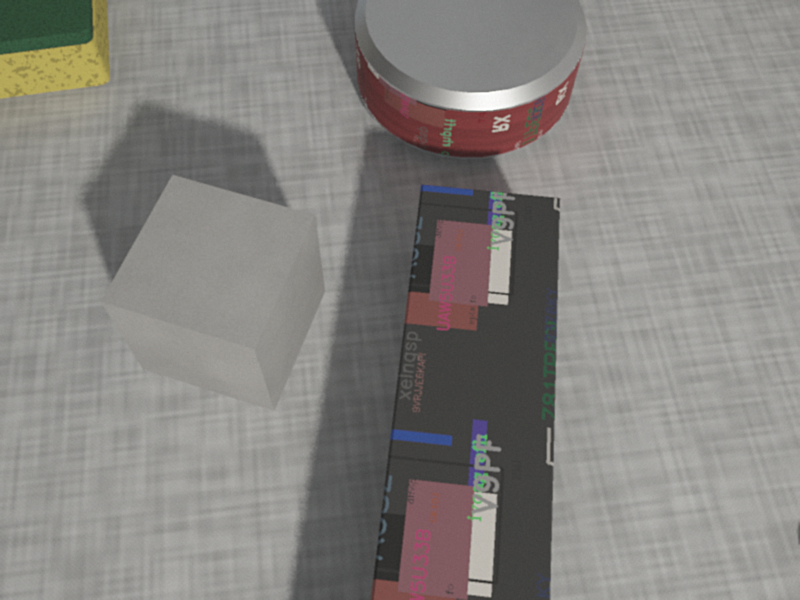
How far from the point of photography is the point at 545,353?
24.4 cm

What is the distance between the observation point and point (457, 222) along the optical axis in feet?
0.870

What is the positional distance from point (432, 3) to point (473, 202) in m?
0.089

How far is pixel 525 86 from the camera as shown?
293 millimetres

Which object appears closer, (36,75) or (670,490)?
(670,490)

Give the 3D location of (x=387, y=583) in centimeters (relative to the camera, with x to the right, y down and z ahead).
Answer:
(-0.3, 7.1, 21.3)

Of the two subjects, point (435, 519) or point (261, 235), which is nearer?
point (435, 519)

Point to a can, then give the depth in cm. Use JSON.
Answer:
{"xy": [468, 70], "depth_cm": 29.5}

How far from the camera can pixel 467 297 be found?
0.828 feet

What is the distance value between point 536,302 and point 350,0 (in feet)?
0.584

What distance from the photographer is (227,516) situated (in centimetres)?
25.5

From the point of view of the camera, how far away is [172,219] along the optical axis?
251mm

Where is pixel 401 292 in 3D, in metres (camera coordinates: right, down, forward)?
(0.001, -0.003, 0.293)

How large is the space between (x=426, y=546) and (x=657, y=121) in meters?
0.197

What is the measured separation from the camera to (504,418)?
23.4cm

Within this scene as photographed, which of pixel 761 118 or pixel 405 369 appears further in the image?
pixel 761 118

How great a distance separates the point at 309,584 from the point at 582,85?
0.707 ft

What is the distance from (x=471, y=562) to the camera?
216mm
